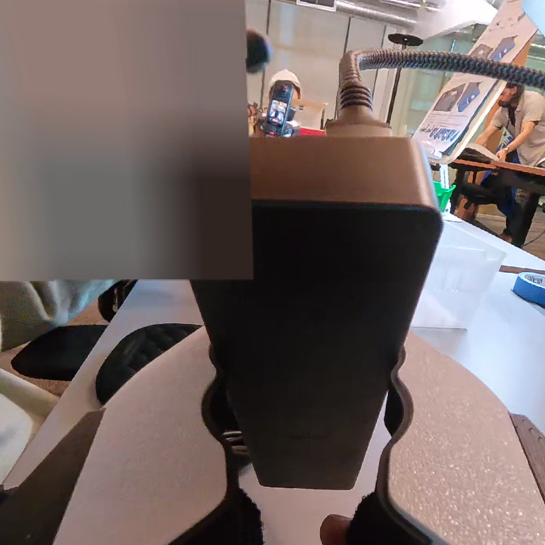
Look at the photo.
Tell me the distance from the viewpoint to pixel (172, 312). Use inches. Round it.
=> 18 in
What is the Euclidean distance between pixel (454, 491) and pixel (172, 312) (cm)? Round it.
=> 42 cm
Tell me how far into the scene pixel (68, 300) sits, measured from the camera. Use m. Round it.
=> 0.42 m
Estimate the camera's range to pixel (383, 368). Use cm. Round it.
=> 11 cm
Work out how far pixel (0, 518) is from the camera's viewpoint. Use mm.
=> 66 mm
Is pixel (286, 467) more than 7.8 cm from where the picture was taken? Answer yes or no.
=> Yes
